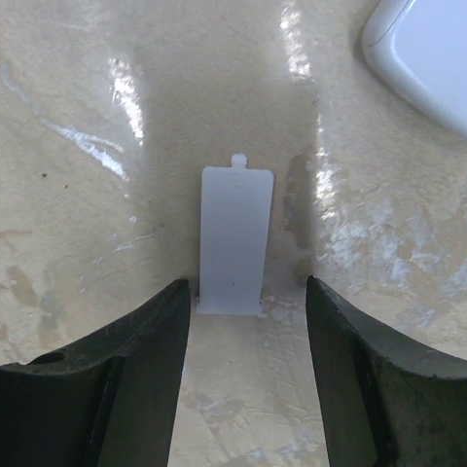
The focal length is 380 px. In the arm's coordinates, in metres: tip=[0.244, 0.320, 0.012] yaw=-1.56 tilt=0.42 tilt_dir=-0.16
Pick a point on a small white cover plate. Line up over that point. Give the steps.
Small white cover plate: pixel (236, 192)
Going straight down, the gripper lands at: (246, 283)
Gap right in the picture ≈ -0.004 m
Gap up in the picture ≈ 0.038 m
Picture right, in the arm's axes = (cos(yaw), sin(yaw)) = (cos(-1.56), sin(-1.56)) = (0.011, -1.000)
Picture up, in the arm's axes = (-sin(yaw), cos(yaw)) = (1.000, 0.011)
Move = gap right × picture right + gap up × picture up = -0.004 × (0.011, -1.000) + 0.038 × (1.000, 0.011) = (0.038, 0.004) m
New position = tip + move = (0.244, 0.320) + (0.038, 0.004) = (0.282, 0.324) m
Length of the move = √(0.038² + 0.004²) = 0.038 m
Lined up to begin with (within 0.02 m)? 0.038 ≥ 0.02, so no
